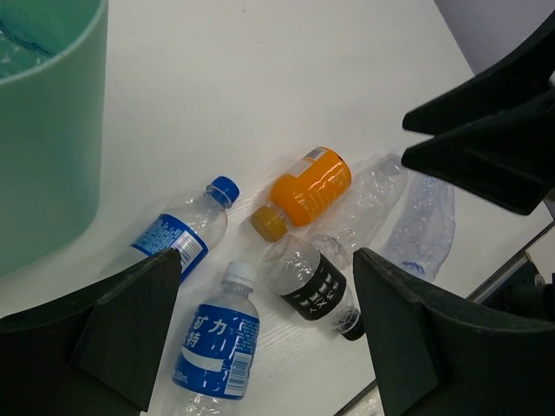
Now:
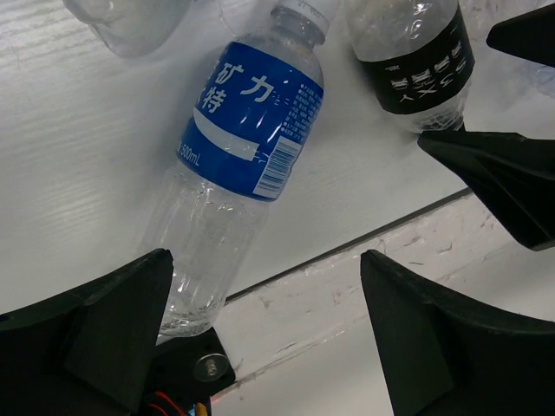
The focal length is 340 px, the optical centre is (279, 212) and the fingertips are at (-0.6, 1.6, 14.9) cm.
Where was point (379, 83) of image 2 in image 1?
[295, 305]
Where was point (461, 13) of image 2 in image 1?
[327, 258]
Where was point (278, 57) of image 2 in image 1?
[227, 307]
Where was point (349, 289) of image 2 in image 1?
out of view
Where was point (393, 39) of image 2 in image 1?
[290, 282]
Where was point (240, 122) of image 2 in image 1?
[211, 349]
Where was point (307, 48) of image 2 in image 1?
[244, 298]
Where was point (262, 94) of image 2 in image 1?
[220, 330]
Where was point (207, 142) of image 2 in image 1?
[192, 366]
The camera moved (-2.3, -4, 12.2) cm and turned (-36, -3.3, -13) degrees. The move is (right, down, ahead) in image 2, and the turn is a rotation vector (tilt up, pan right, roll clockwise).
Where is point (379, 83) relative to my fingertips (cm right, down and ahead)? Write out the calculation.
Match in image 1: (295, 305)
Lens distortion: small
Corrected for the turn = (295, 305) rotated by (36, 3.3, 13) degrees = (319, 89)
Shift in x = 319 - 379 = -60 px
Pixels from centre = 319 - 279 = 40 px
Depth = (focal length · move right - pixels from centre · move ahead) / shift = (340 · (-2.3) - 40 · 12.2) / (-60) = (-782 - 488) / (-60) = -1270 / (-60) = 21.2 cm
Right of the camera = (x - centre x) · depth / focal length = (379 - 279) · 21.2 / 340 = 6.2 cm
Down from the camera = (y - centre y) · depth / focal length = (83 - 212) · 21.2 / 340 = -8.0 cm
Offset = (right, down, depth) - fingertips = (6.2, -8.0, 21.2) - (-0.6, 1.6, 14.9) = (6.8, -9.6, 6.3) cm
If I closed now, would that point be between the fingertips? no
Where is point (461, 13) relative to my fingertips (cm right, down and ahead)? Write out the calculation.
Match in image 1: (327, 258)
Lens distortion: small
Corrected for the turn = (327, 258) rotated by (36, 3.3, 13) degrees = (368, 45)
Shift in x = 368 - 461 = -93 px
Pixels from centre = 368 - 279 = 89 px
Depth = (focal length · move right - pixels from centre · move ahead) / shift = (340 · (-2.3) - 89 · 12.2) / (-93) = (-782 - 1085.8) / (-93) = -1867.8 / (-93) = 20.1 cm
Right of the camera ≈ 10.9 cm
Down from the camera ≈ -12.0 cm
Offset = (right, down, depth) - fingertips = (10.9, -12.0, 20.1) - (-0.6, 1.6, 14.9) = (11.5, -13.6, 5.2) cm
If I closed now, would that point be between the fingertips? no
